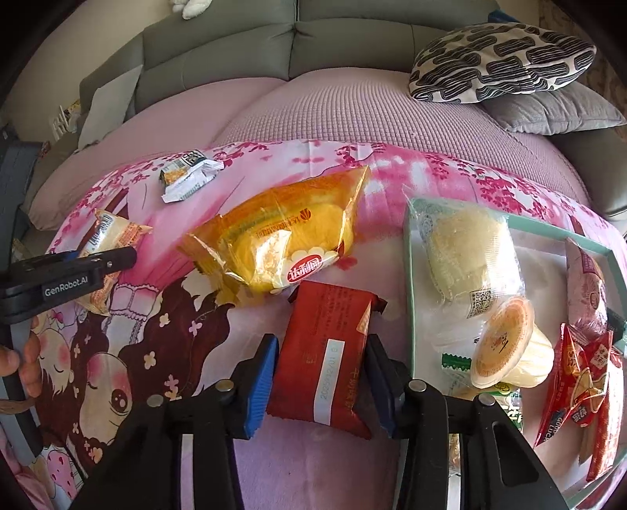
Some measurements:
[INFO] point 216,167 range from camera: 21.0 centimetres
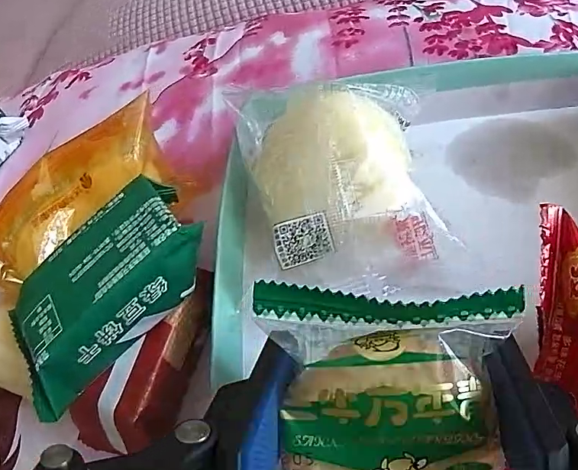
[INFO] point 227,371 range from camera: 13.8 centimetres
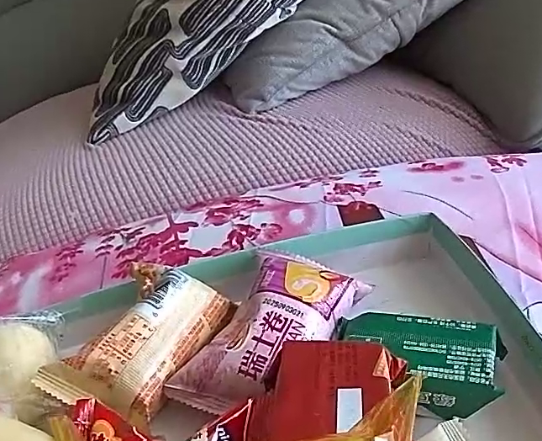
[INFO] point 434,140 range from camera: 47.0 centimetres
